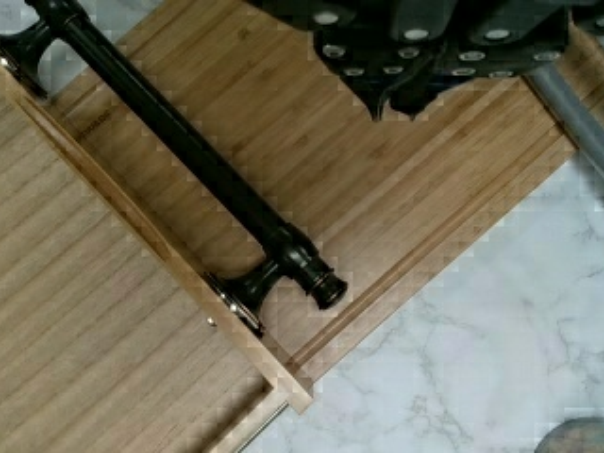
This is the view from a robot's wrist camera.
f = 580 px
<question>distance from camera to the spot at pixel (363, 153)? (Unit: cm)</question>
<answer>43.3 cm.</answer>
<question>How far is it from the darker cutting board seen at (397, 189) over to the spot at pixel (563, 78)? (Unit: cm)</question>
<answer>13.9 cm.</answer>
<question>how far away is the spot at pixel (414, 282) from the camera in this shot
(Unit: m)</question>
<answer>0.422 m.</answer>
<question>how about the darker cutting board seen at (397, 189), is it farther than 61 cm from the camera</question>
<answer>No.</answer>
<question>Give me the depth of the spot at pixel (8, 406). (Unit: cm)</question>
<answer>40.7 cm.</answer>
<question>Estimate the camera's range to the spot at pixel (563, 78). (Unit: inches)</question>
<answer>16.6 in.</answer>
